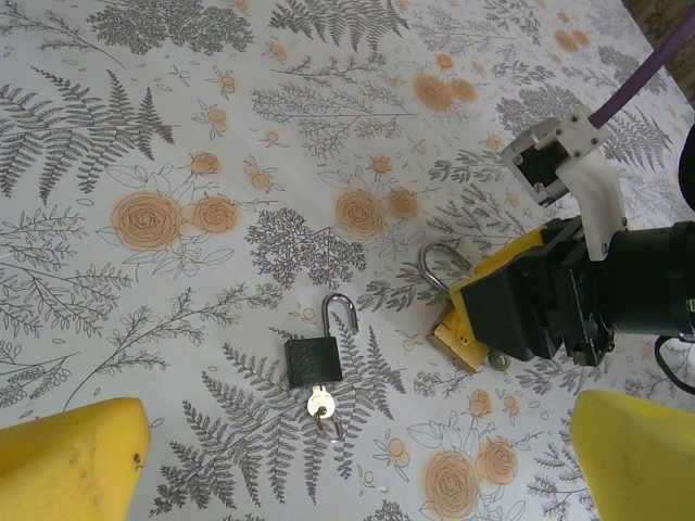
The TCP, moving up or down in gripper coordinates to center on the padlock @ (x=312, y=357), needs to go 9.1 cm down.
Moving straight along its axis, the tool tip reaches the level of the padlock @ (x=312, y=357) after 13.3 cm.
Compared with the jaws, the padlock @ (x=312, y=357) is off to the left.
